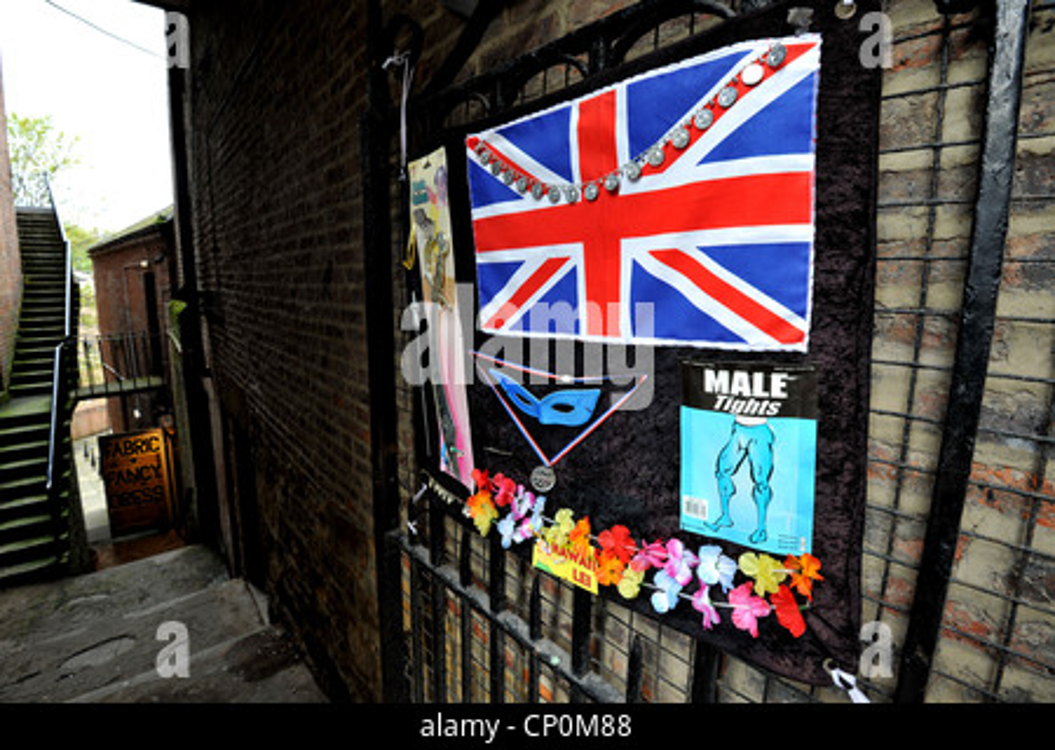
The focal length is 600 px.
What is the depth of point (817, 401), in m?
0.649
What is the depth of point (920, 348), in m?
0.645
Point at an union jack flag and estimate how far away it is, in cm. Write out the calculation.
Position in the image: (664, 214)
Opposite edges: (477, 275), (814, 139)
Apparent size = sqrt((814 - 477)^2 + (275 - 139)^2) = 363 px
Real size ≈ 44.1 cm
Distance = focal length * real size / apparent size = 600 * 44.1 / 363 = 72.9 cm
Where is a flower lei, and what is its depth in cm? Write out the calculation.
Position in the image: (657, 558)
Opposite edges: (470, 502), (807, 605)
Apparent size = sqrt((807 - 470)^2 + (605 - 502)^2) = 352 px
Real size ≈ 45.5 cm
Distance = focal length * real size / apparent size = 600 * 45.5 / 352 = 77.6 cm
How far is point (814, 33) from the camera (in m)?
0.607
